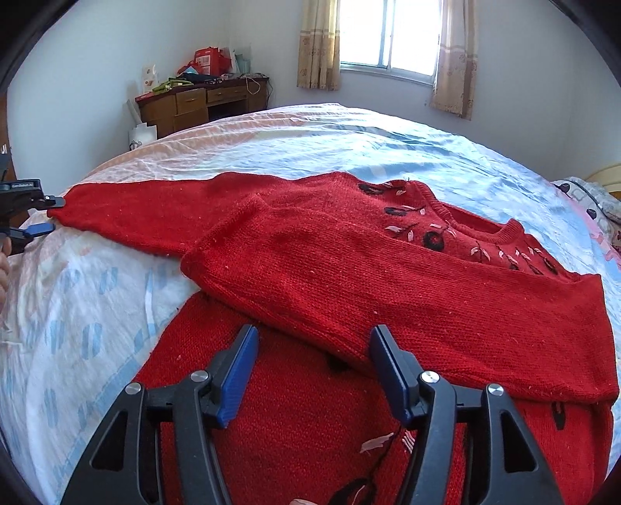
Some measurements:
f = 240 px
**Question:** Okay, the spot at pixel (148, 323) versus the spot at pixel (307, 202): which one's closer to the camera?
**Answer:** spot at pixel (148, 323)

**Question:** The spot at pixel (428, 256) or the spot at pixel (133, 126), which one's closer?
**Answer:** spot at pixel (428, 256)

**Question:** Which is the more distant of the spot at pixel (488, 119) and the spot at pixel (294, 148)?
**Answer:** spot at pixel (488, 119)

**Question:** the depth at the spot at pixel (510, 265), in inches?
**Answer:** 6.4

